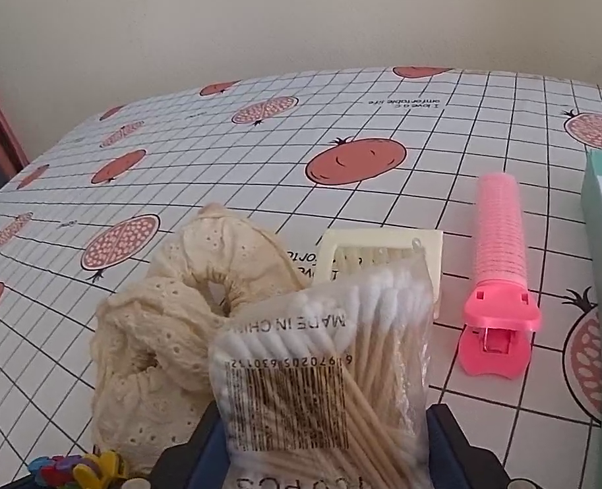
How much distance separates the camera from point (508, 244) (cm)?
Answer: The depth is 14.3 cm.
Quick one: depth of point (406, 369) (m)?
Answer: I'd say 0.098 m.
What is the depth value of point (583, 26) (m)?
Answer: About 0.310 m from the camera.
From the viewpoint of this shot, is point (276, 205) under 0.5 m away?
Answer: Yes.
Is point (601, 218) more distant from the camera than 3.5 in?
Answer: Yes.
